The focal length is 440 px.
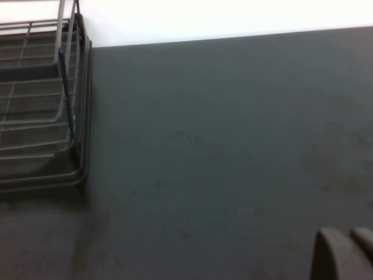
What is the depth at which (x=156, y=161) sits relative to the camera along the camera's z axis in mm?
444

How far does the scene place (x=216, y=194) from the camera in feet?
1.356

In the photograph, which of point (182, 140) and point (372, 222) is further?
point (182, 140)

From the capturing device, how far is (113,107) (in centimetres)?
50.9

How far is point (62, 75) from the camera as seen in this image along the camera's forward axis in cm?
38.0

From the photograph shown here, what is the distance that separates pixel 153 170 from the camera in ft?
1.423

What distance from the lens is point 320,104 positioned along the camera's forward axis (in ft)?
1.695

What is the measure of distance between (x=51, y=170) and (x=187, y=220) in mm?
142

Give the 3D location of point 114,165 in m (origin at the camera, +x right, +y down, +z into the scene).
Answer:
(-0.072, 0.026, 0.438)

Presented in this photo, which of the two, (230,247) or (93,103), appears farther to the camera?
(93,103)

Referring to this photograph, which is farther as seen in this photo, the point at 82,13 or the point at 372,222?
the point at 82,13

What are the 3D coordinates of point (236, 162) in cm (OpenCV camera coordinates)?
(5.1, 2.3, 44.5)

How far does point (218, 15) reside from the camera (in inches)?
25.38

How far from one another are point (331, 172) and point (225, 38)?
0.894 ft

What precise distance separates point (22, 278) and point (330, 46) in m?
0.487

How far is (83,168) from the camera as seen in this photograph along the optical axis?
0.433 meters

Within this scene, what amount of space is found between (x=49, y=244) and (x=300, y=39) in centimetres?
44.3
